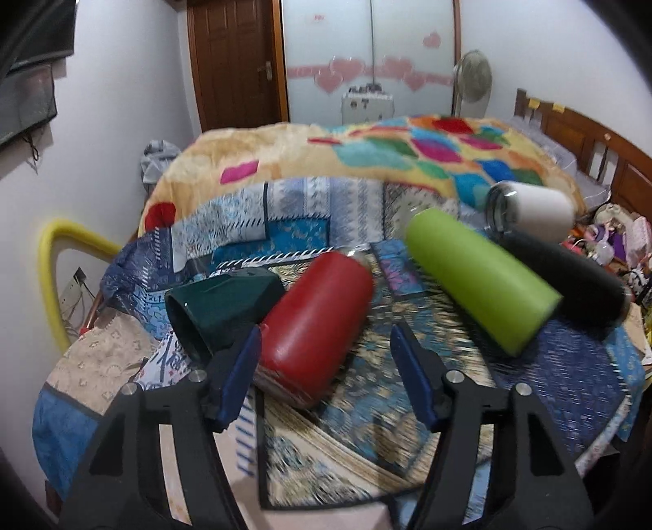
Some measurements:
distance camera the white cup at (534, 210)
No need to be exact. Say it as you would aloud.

Twenty-two centimetres

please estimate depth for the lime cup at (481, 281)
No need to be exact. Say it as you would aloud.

Seventeen centimetres

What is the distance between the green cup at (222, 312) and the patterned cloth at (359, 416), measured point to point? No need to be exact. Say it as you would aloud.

Eleven centimetres

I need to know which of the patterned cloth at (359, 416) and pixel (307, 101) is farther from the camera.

Pixel (307, 101)

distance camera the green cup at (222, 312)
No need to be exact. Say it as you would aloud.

Fifteen centimetres

